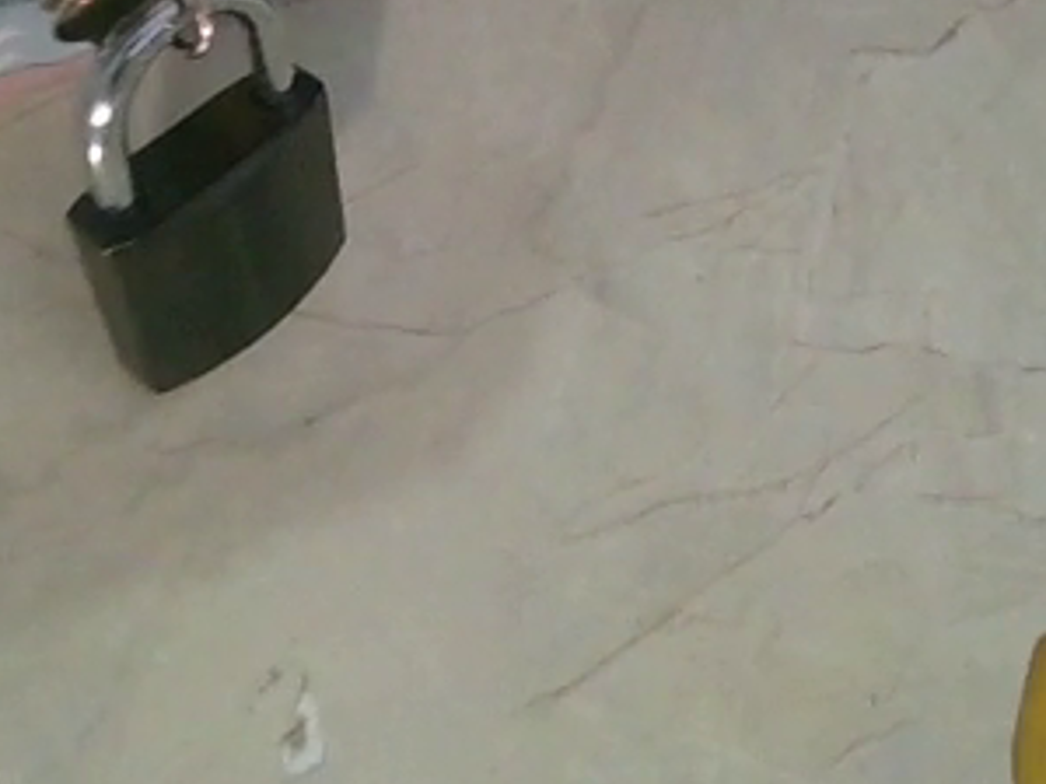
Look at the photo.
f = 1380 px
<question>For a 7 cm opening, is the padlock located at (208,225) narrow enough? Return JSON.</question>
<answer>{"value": true}</answer>
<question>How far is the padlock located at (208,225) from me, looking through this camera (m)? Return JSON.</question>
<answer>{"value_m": 0.146}</answer>
